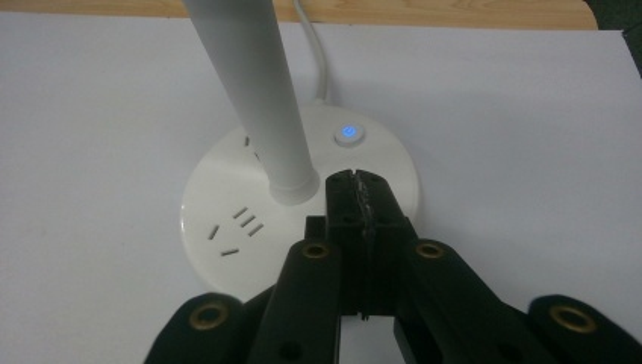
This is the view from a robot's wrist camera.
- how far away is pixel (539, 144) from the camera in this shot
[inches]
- Close to 7.4 in.
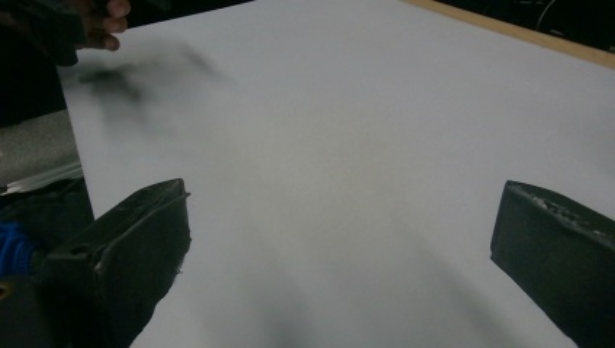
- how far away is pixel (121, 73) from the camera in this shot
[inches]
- Close to 14.7 in.
